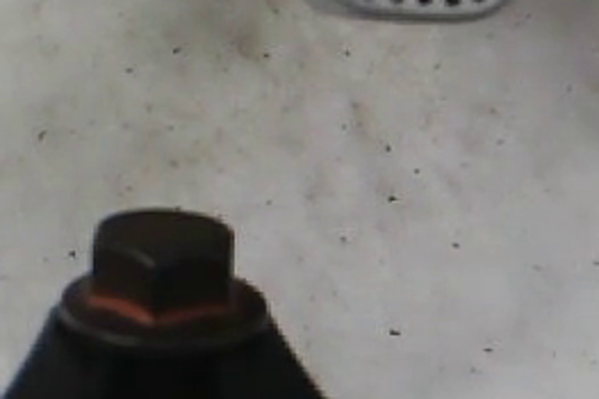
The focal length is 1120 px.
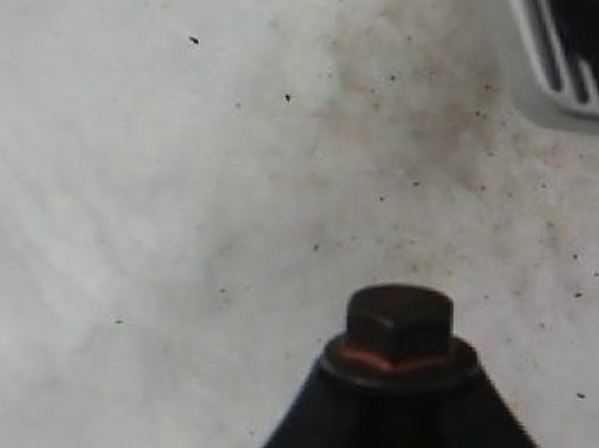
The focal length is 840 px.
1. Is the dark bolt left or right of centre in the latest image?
right
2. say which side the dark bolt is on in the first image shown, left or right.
left
